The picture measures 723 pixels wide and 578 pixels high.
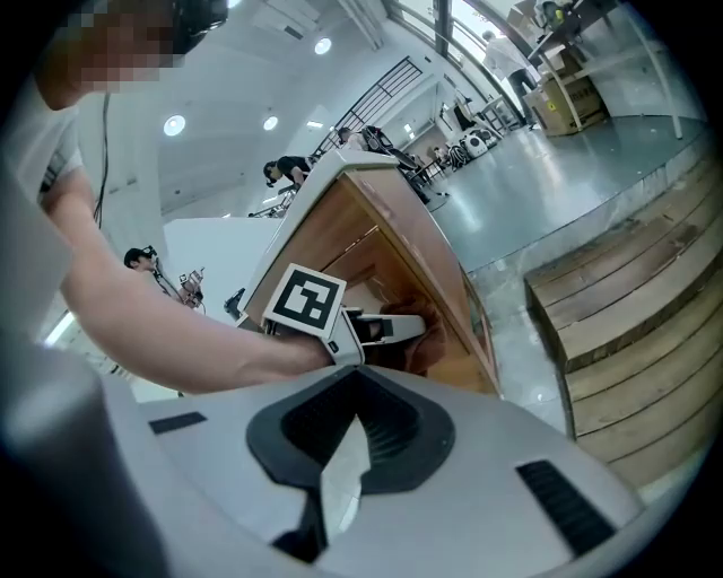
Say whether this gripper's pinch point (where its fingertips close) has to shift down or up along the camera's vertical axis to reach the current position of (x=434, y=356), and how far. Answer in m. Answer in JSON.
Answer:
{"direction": "down", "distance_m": 0.042}

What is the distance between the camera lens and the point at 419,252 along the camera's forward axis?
215mm

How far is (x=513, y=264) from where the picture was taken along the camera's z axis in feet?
1.588

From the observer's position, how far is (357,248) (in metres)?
0.222

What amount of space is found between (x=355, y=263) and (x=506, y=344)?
689 millimetres

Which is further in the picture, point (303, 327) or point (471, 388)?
point (471, 388)

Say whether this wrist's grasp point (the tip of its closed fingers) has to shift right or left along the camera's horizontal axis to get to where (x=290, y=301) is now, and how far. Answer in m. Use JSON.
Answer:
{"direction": "left", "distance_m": 0.062}

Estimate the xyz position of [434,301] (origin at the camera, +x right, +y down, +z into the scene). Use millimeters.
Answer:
(101, 23, 222)

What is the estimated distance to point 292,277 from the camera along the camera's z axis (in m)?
0.173

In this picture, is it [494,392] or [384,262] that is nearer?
[384,262]

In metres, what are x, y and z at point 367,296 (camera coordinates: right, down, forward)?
(0.011, 0.018, 0.270)

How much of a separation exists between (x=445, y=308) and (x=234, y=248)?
15.047 ft

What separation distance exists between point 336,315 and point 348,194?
136 mm

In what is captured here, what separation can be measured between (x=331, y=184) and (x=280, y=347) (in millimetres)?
183

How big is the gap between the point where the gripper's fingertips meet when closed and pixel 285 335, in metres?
0.088

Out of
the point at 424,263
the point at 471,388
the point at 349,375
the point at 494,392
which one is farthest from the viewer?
the point at 471,388

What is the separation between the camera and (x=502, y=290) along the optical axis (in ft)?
1.805

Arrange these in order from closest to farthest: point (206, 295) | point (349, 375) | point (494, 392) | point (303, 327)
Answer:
1. point (349, 375)
2. point (303, 327)
3. point (494, 392)
4. point (206, 295)

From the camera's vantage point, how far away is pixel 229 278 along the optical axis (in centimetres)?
313.0

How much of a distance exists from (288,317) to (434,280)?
0.588 ft

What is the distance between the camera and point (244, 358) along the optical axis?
0.416 ft

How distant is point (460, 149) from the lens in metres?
2.380

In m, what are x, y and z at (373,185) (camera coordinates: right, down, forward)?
(0.016, -0.123, 0.193)

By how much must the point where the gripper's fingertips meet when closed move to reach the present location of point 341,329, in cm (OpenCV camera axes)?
(-1.2, -0.9, 6.2)

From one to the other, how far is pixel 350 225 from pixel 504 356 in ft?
2.323

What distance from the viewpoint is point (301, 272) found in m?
0.178

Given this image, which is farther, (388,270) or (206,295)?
(206,295)
